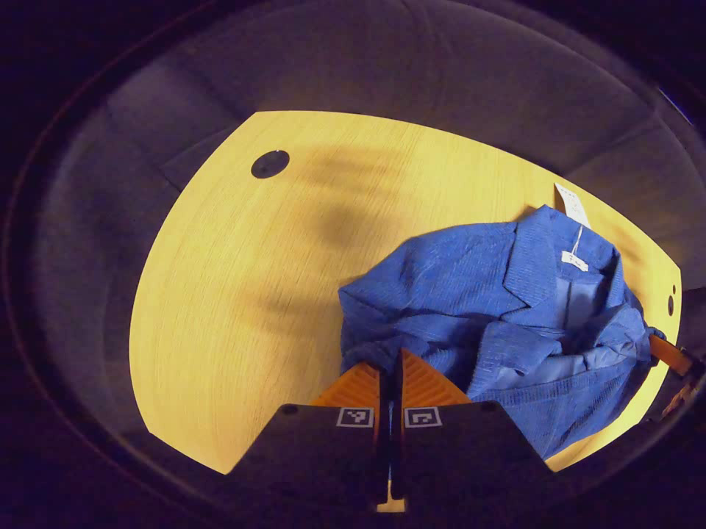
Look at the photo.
Operator: I need to know which of the spot at pixel (237, 142) and the spot at pixel (494, 119) is farther from the camera.
Robot: the spot at pixel (237, 142)
Operator: Report the depth value at the spot at pixel (415, 138). Roughly is fine.
Robot: 11 in
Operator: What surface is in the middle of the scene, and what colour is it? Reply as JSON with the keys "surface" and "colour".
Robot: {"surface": "wood-grain tabletop", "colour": "light yellow-brown"}
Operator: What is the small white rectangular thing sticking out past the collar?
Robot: A paper tag
Operator: From where the camera stands, is the tabletop at (234, 294) or the spot at pixel (289, 414) closer?
Robot: the spot at pixel (289, 414)
Operator: Of the spot at pixel (442, 434) and the spot at pixel (401, 106), is the latter farther from the camera? True or false?
Robot: true
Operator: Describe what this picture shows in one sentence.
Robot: A gripper with orange fingers is at a crumpled blue corduroy jacket lying on a light wooden table, with another orange-tipped gripper at the right edge.
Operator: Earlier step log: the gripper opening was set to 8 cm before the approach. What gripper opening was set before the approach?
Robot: The gripper opening was set to 8 cm.
